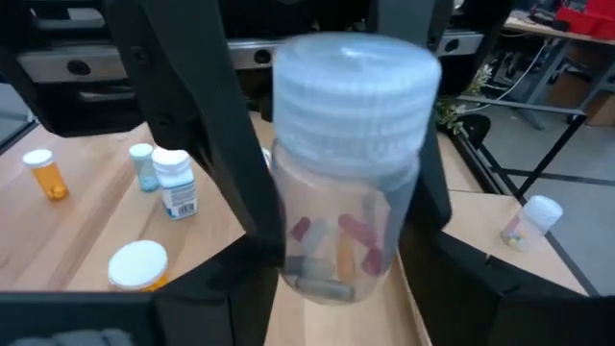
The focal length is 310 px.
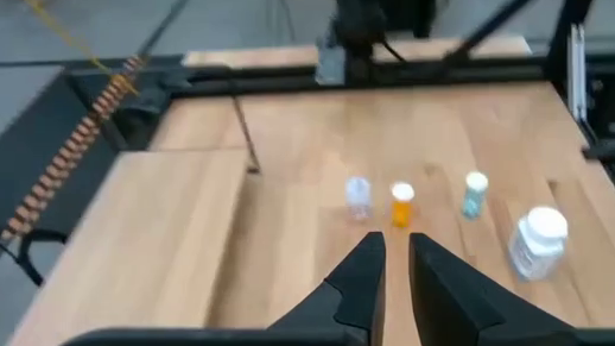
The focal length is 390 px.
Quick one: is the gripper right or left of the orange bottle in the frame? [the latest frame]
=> left
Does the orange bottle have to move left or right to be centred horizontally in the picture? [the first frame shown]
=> right
